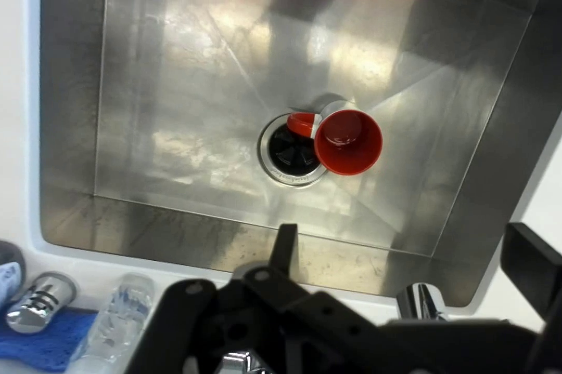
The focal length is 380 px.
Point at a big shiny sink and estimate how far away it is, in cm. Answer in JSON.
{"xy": [177, 129], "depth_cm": 56.3}
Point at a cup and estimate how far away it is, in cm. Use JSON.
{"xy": [349, 142], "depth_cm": 57.9}
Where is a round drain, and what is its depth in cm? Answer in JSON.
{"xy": [289, 156], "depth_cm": 60.2}
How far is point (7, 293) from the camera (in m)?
0.390
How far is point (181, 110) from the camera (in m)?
0.553
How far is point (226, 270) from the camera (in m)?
0.501
